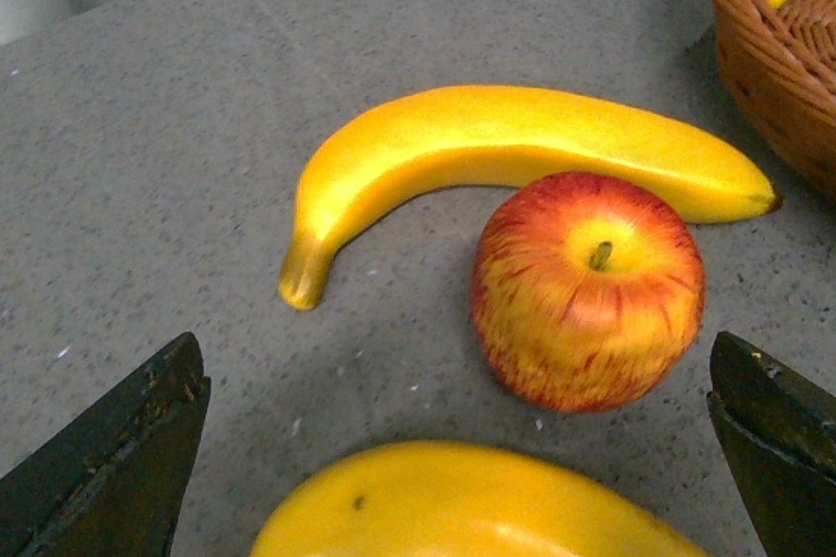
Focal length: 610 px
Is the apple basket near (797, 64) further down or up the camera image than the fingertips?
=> up
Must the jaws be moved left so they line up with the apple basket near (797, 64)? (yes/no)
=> no
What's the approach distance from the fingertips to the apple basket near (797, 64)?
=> roughly 13.3 centimeters
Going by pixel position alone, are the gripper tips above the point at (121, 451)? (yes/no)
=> yes
